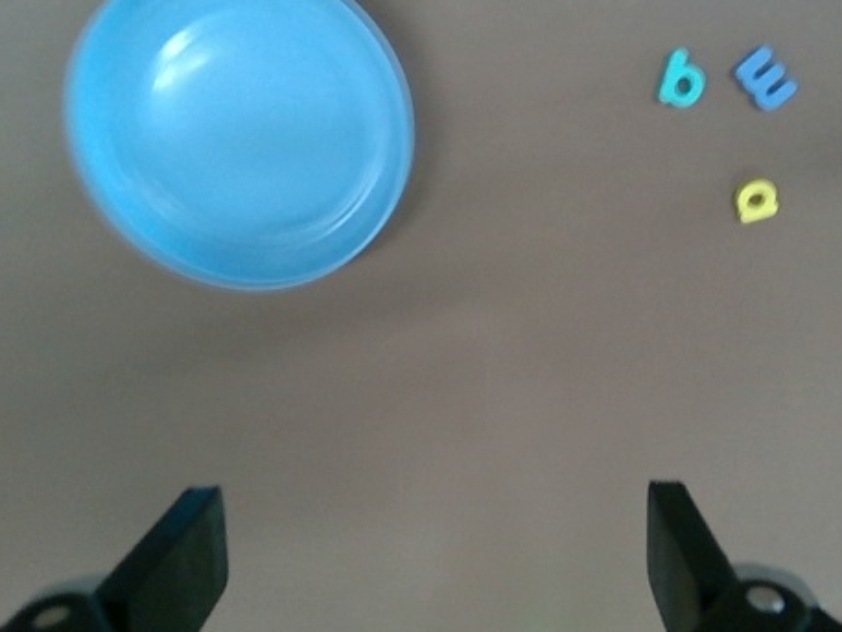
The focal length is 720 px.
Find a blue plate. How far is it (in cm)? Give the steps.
Position in the image: (240, 113)
Edge pixels: (79, 39), (396, 198)
Apparent span = sqrt((396 - 79)^2 + (198 - 39)^2) = 355 px
Physical span ≈ 19.7 cm
Distance = focal length * physical span / apparent span = 720 * 19.7 / 355 = 40.0 cm
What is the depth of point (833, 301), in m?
0.492
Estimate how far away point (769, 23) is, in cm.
43.0
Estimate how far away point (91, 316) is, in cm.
47.7
